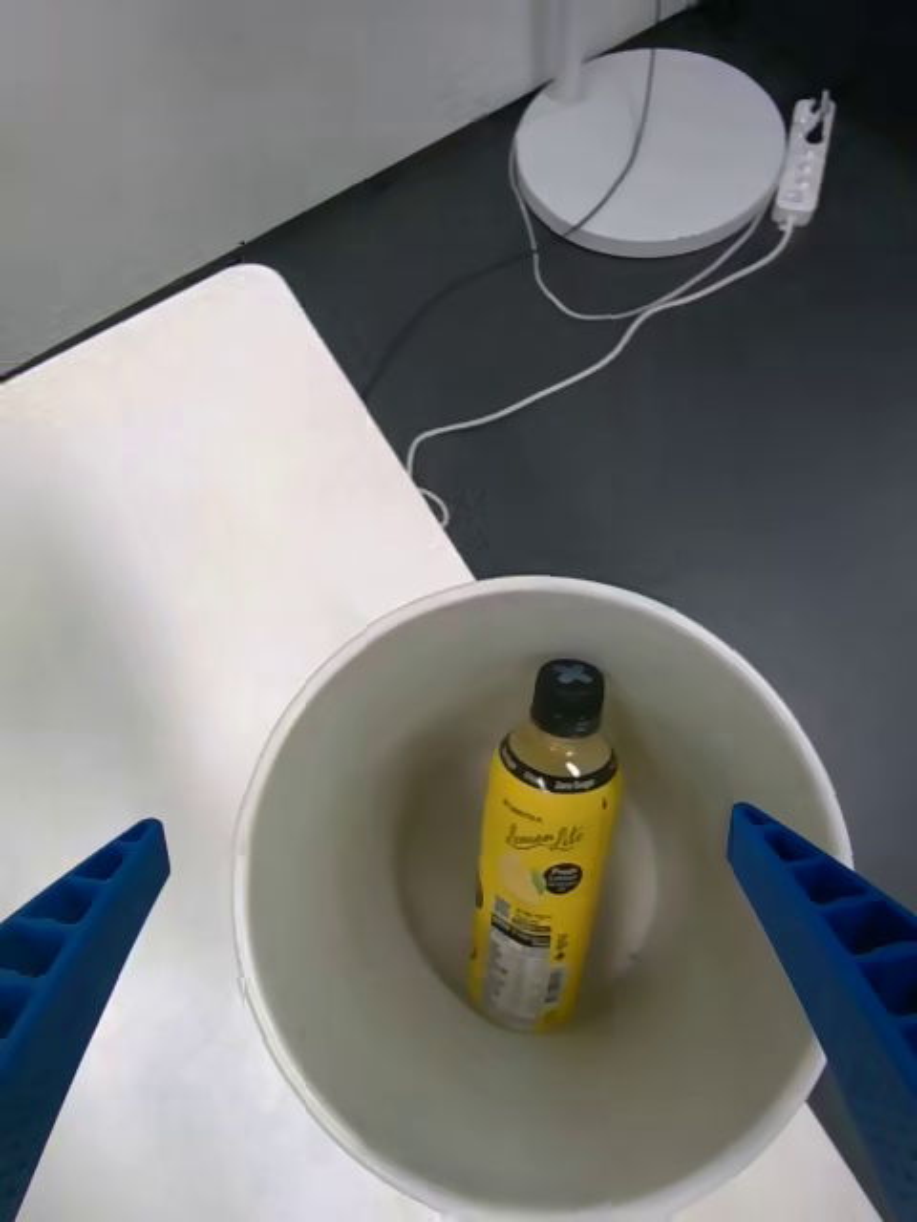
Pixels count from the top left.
Prompt: How much is the width of the bottle at (539,848)?
(A) 0.033 meters (B) 0.059 meters (C) 0.106 meters
Response: B

Prompt: The power strip at (812,153) or the bottle at (539,848): which one is farther away from the camera?
(A) the bottle (B) the power strip
Response: B

